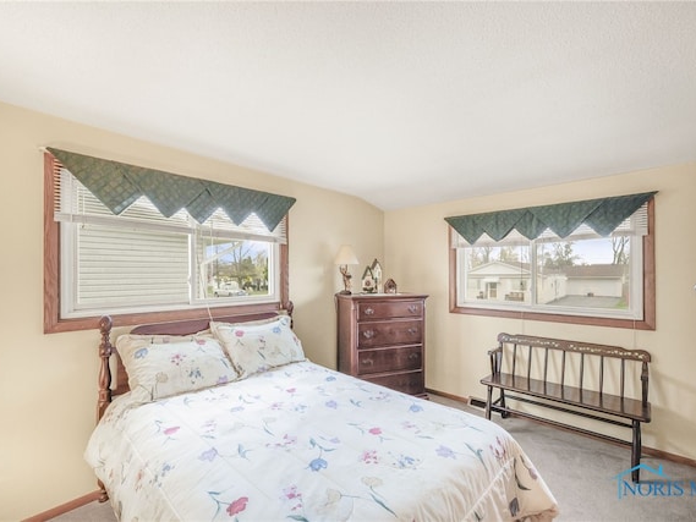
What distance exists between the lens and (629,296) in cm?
259

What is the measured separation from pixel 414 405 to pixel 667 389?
2084 mm

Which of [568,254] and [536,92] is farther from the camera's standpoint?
[568,254]

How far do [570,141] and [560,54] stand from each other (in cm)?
103

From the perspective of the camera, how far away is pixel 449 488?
3.84 ft

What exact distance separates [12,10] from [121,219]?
1264 millimetres

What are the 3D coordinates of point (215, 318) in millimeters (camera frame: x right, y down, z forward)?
(-1043, 454, 2608)

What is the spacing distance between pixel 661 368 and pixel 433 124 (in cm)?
250

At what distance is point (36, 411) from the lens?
189 centimetres

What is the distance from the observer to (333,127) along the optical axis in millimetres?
2069

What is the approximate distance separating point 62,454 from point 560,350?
3661 millimetres

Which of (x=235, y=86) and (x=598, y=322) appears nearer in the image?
(x=235, y=86)

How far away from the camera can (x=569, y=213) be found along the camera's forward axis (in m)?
2.73

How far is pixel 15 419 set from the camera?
1832 millimetres

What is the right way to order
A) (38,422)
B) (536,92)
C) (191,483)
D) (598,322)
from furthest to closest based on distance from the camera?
(598,322) → (38,422) → (536,92) → (191,483)

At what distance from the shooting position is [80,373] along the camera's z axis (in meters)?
2.04

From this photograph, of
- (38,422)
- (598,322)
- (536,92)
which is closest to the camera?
(536,92)

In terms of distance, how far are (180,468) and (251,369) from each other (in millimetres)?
1016

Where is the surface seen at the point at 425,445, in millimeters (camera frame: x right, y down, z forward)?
(333, 792, 1389)

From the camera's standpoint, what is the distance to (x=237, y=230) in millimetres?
2826

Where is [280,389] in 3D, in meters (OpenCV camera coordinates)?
(-0.42, 0.81, 2.07)

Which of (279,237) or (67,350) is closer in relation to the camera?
(67,350)

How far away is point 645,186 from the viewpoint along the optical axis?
2475mm
